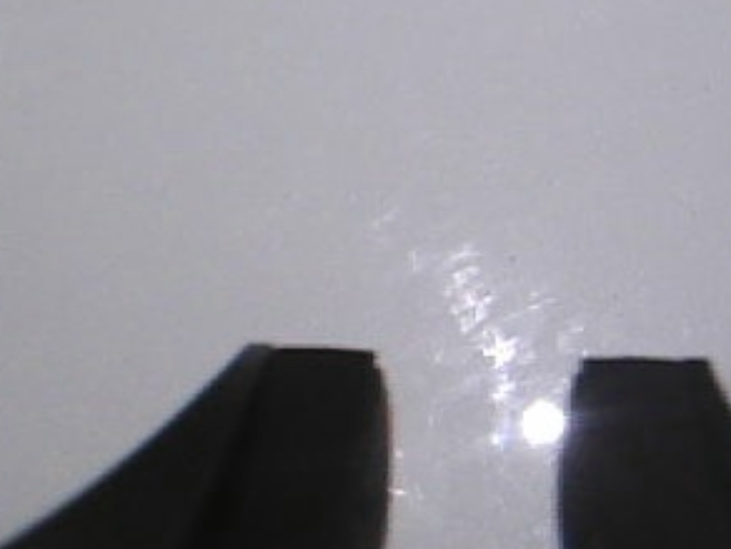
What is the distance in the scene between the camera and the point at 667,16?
52.1 centimetres

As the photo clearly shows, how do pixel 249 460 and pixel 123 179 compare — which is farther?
pixel 123 179

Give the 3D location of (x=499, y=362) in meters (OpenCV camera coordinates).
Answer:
(0.047, 0.031, 0.436)

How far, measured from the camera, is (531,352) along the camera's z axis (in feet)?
1.427

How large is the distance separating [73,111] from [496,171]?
206 mm

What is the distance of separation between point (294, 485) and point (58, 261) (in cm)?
43.5

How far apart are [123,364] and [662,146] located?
0.223 meters

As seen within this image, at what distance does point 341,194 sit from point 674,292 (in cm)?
14.4

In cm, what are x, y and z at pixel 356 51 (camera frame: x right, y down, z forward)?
(-0.4, -10.1, 55.5)

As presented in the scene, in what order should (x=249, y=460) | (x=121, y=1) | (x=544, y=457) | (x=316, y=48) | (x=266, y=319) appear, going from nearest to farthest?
(x=249, y=460) → (x=544, y=457) → (x=266, y=319) → (x=316, y=48) → (x=121, y=1)

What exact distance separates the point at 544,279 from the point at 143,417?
15.3 centimetres

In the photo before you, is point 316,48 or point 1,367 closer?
point 1,367

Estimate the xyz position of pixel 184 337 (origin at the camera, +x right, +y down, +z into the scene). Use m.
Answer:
(-0.068, 0.023, 0.478)

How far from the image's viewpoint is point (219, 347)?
471mm

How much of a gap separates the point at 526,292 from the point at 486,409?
0.165ft

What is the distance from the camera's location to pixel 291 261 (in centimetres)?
48.7

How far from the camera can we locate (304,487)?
99 millimetres

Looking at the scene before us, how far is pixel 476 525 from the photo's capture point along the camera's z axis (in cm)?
40.2

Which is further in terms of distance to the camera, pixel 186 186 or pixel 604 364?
pixel 186 186

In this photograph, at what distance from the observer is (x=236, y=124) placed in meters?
0.544

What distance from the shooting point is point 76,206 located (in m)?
0.534

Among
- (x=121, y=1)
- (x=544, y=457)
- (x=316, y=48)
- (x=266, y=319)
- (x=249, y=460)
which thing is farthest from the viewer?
(x=121, y=1)

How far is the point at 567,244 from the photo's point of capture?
1.509 feet
